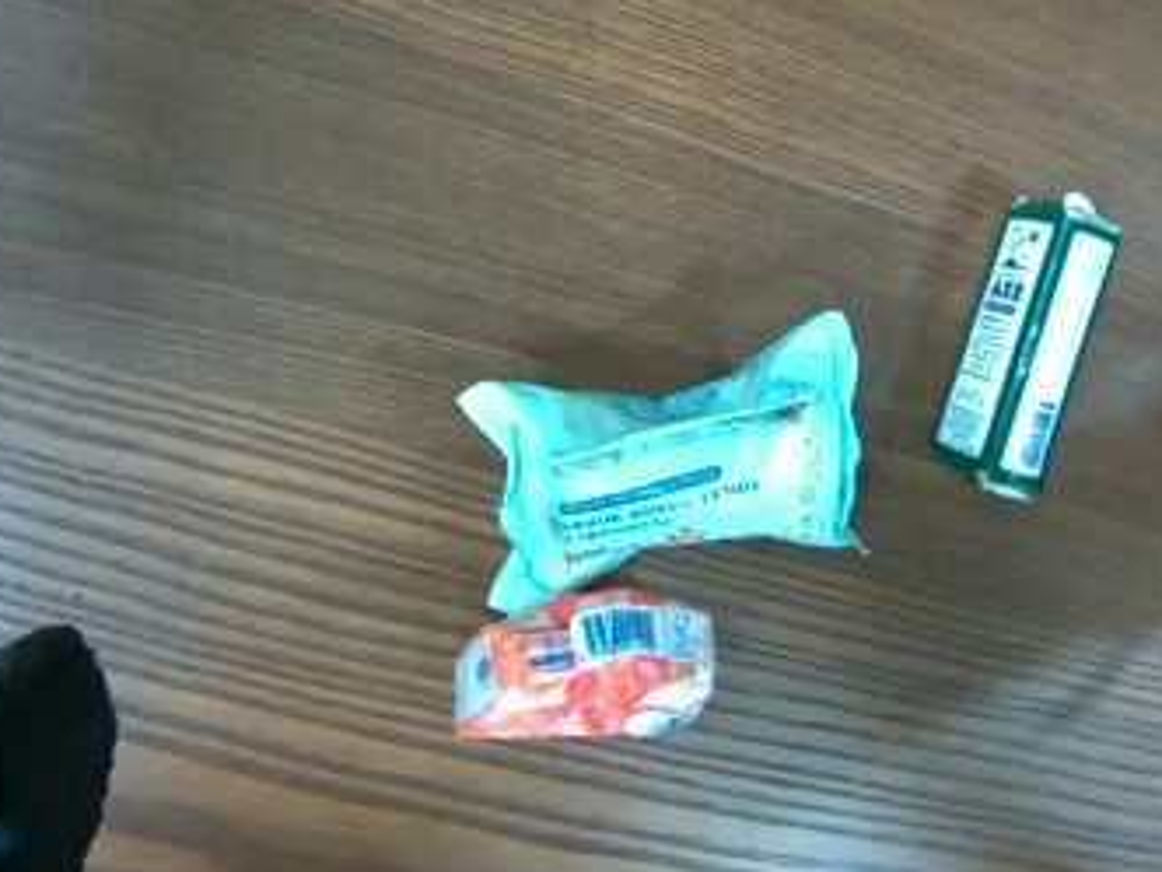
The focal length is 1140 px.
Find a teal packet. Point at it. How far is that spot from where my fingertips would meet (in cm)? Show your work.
Where the fingertips would meet: pixel (669, 688), depth ≈ 9.5 cm
Teal packet: pixel (726, 460), depth ≈ 33.7 cm
Ahead = object depth - fingertip depth = 33.7 - 9.5 = 24.2 cm
Right of the fingertips ≈ 1.4 cm
Down from the fingertips ≈ 1.8 cm
Total distance = √(ahead² + right² + down²) = √(24.2² + 1.4² + 1.8²) = 24.3 cm
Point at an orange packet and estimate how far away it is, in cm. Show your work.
Position in the image: (586, 670)
Edges: (460, 663), (712, 663)
Apparent span = 712 - 460 = 252 px
True span ≈ 7.4 cm
Distance from the camera = focal length · true span / apparent span = 1140 · 7.4 / 252 = 33.5 cm
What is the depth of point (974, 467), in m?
0.39
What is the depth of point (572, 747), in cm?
38.0
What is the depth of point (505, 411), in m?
0.33
